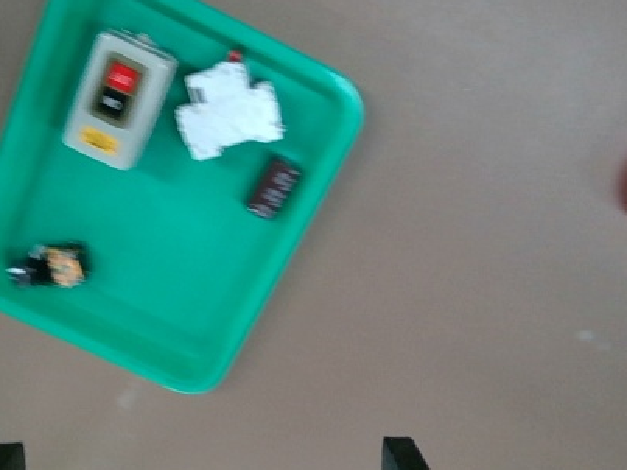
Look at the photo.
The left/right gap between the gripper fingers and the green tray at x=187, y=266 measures 4.5 cm to the left.
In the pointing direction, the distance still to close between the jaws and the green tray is 39.8 cm.
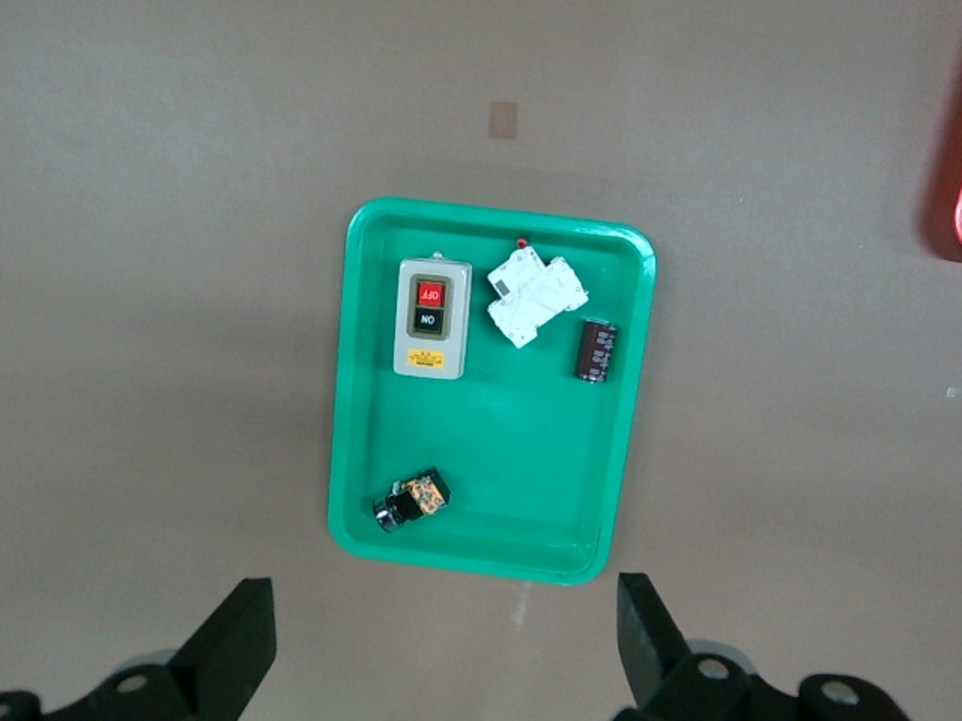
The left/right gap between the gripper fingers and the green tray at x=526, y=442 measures 4.8 cm to the right.
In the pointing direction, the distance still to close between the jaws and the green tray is 37.9 cm.
